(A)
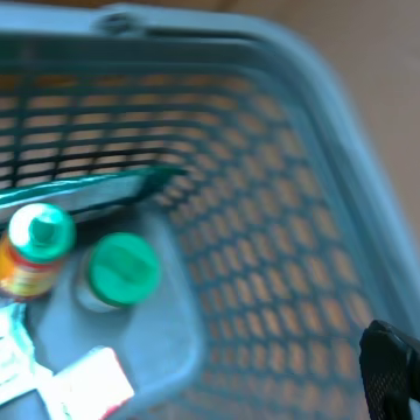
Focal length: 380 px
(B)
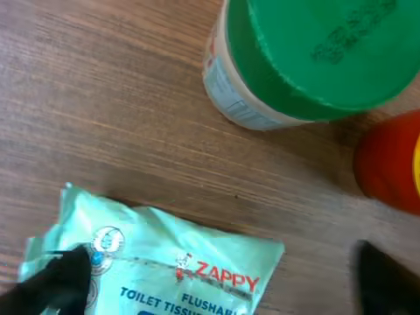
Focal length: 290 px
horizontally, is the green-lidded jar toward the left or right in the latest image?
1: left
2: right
2

